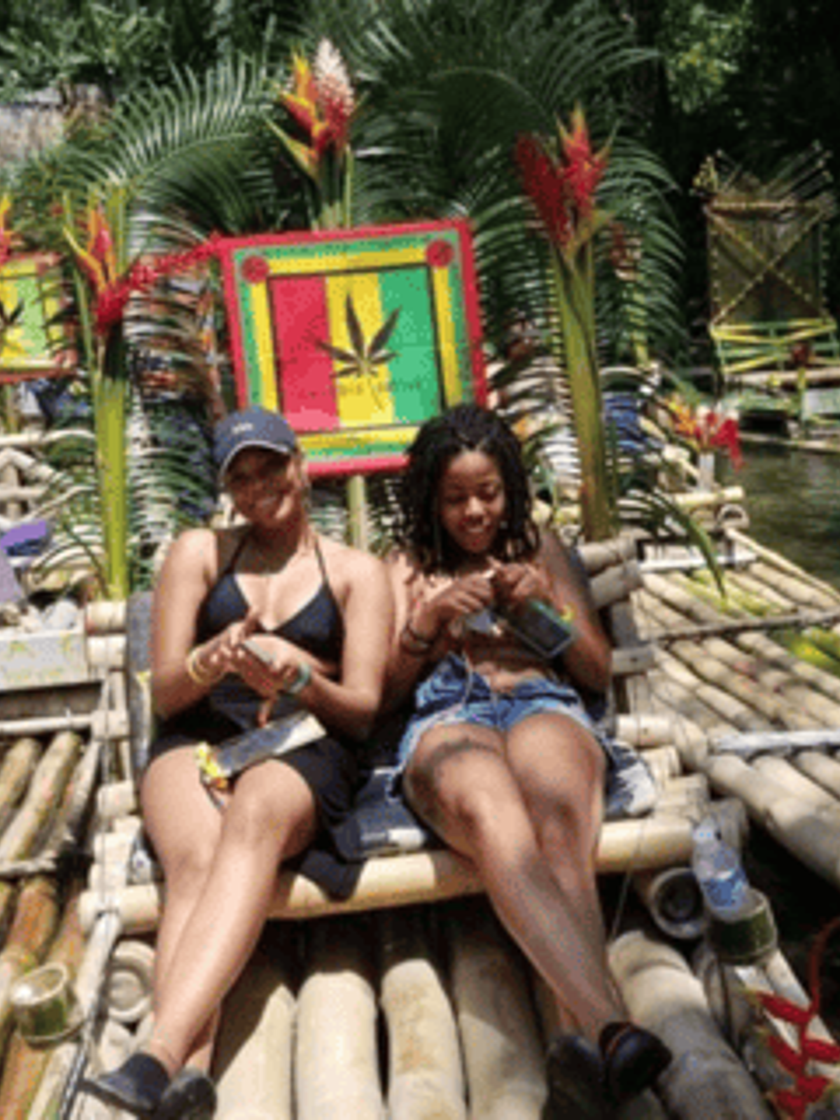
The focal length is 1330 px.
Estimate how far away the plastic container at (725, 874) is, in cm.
252.7
